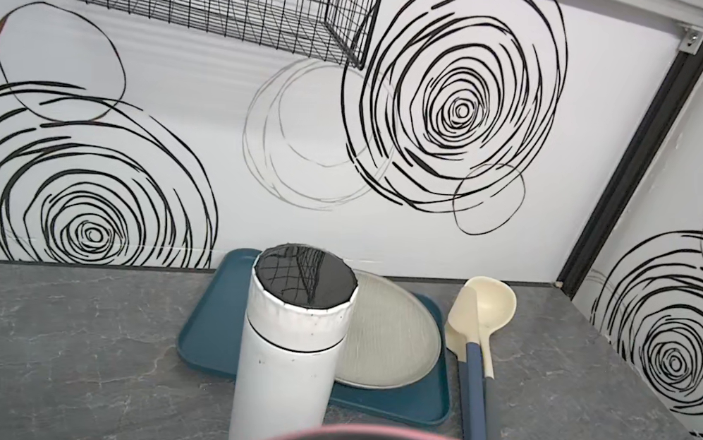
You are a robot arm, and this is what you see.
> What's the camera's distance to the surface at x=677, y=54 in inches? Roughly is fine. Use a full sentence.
The surface at x=677, y=54 appears at a camera distance of 27 in.
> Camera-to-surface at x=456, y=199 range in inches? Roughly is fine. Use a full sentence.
The distance between the lens and the surface at x=456, y=199 is 28 in.
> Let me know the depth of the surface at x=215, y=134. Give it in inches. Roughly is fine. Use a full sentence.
The scene depth at the surface at x=215, y=134 is 23 in.
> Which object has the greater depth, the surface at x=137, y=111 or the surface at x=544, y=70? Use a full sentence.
Between the surface at x=137, y=111 and the surface at x=544, y=70, the object deeper in the scene is the surface at x=544, y=70.
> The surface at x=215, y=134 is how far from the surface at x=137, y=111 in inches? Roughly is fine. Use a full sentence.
The direct distance between the surface at x=137, y=111 and the surface at x=215, y=134 works out to 4 in.
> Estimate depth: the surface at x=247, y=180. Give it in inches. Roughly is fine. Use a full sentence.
The surface at x=247, y=180 is at a depth of 25 in.
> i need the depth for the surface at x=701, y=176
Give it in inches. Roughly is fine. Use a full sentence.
Measured from the camera, the surface at x=701, y=176 is 26 in away.
